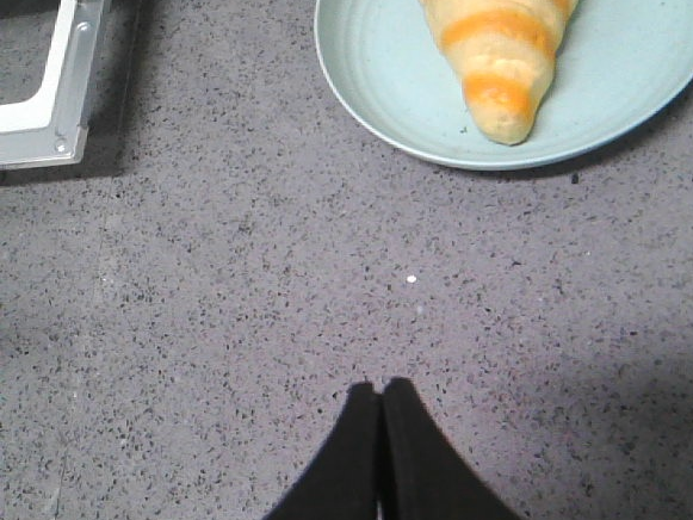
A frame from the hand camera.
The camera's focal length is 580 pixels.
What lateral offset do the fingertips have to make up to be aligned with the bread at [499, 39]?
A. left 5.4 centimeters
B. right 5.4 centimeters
B. right 5.4 centimeters
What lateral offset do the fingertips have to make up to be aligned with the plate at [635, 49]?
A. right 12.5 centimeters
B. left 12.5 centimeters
A. right 12.5 centimeters
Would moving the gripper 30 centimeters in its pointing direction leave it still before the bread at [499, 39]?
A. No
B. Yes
A. No
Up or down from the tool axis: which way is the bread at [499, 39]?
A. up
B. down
A. up
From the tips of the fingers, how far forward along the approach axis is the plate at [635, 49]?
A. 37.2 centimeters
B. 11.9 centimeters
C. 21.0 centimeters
C. 21.0 centimeters
